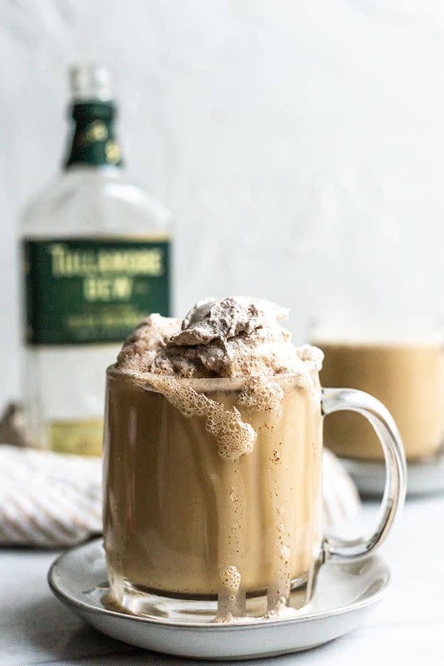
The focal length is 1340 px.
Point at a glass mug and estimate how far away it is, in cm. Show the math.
Pixel: (227, 496)
Endpoints: (105, 539), (398, 434)
Size in pixels = √((398 − 105)² + (539 − 434)²) = 311 px
Actual size ≈ 12.6 cm
Distance from the camera = focal length × actual size ÷ size in pixels = 1340 × 12.6 ÷ 311 = 54.3 cm
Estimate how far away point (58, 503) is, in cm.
71.3
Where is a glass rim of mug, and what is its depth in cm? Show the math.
Pixel: (219, 381)
Endpoints: (106, 375), (318, 375)
Size in pixels = 318 − 106 = 212 px
Actual size ≈ 8.4 cm
Distance from the camera = focal length × actual size ÷ size in pixels = 1340 × 8.4 ÷ 212 = 53.1 cm
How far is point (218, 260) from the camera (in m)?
1.070
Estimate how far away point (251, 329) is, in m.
0.550
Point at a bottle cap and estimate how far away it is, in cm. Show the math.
Pixel: (91, 83)
Endpoints: (69, 80), (114, 85)
Size in pixels = √((114 − 69)² + (85 − 80)²) = 45 px
Actual size ≈ 3.0 cm
Distance from the camera = focal length × actual size ÷ size in pixels = 1340 × 3.0 ÷ 45 = 89.3 cm
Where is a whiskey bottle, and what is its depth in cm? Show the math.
Pixel: (85, 273)
Endpoints: (64, 451), (109, 71)
Size in pixels = √((109 − 64)² + (451 − 71)²) = 383 px
Actual size ≈ 25.4 cm
Distance from the camera = focal length × actual size ÷ size in pixels = 1340 × 25.4 ÷ 383 = 88.9 cm
